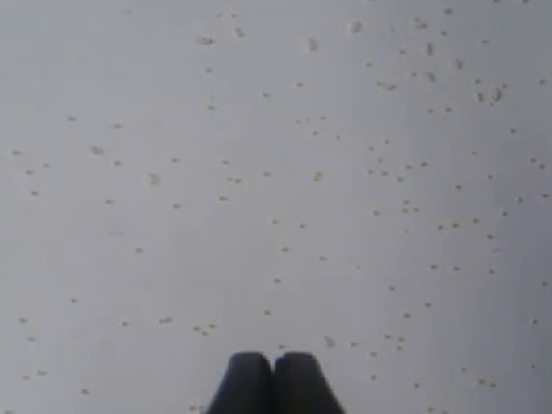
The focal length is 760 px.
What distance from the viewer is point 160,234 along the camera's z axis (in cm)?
28.6

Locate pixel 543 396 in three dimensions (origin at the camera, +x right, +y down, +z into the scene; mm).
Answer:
(106, 75, 305)

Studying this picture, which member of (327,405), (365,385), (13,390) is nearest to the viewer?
(327,405)

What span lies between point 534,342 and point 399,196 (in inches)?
3.11

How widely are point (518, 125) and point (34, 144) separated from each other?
191mm

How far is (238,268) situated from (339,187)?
5.1 cm

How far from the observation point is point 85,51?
28.8cm

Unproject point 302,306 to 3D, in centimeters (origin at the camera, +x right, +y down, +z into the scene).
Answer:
(1.0, 3.8, 29.3)

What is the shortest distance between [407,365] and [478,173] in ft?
0.27

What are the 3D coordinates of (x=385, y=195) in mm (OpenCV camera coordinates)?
(43, -5, 302)

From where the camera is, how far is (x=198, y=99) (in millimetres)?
293

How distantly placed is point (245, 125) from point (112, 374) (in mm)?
106

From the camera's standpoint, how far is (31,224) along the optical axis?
0.915 ft

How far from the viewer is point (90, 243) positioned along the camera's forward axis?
0.28 meters

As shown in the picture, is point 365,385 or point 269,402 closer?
point 269,402

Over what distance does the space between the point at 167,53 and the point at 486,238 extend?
146mm

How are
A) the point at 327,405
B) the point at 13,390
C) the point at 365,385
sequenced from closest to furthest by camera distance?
the point at 327,405 → the point at 13,390 → the point at 365,385

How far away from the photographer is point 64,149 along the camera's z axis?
0.929ft

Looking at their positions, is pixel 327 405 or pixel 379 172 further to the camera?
pixel 379 172

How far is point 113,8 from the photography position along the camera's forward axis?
29.1cm

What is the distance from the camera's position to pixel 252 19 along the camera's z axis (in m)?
0.30

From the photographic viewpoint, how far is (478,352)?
302 mm

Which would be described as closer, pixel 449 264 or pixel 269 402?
pixel 269 402
